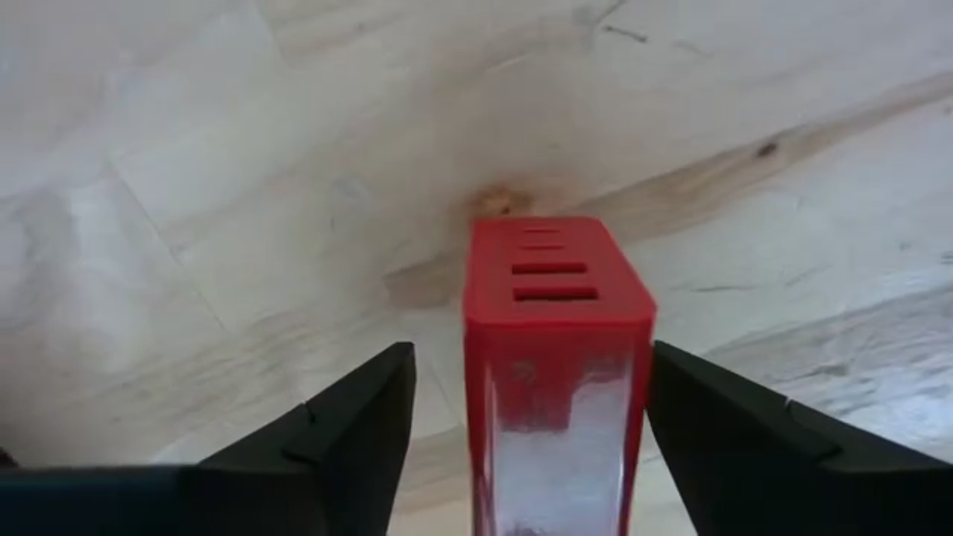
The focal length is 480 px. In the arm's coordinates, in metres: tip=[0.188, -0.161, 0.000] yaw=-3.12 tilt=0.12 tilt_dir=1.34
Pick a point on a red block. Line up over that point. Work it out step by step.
Red block: pixel (557, 300)
Where the gripper would land: (525, 357)
Gap right in the picture ≈ 0.003 m
Gap up in the picture ≈ 0.027 m
Picture right, in the arm's axes = (cos(yaw), sin(yaw)) = (cos(-3.12), sin(-3.12)) = (-1.000, -0.022)
Picture up, in the arm's axes = (-sin(yaw), cos(yaw)) = (0.022, -1.000)
Move = gap right × picture right + gap up × picture up = 0.003 × (-1.000, -0.022) + 0.027 × (0.022, -1.000) = (-0.002, -0.027) m
New position = tip + move = (0.188, -0.161) + (-0.002, -0.027) = (0.186, -0.188) m
Length of the move = √((-0.002)² + (-0.027)²) = 0.027 m
Lined up already (within 0.02 m)? 0.027 ≥ 0.02, so no
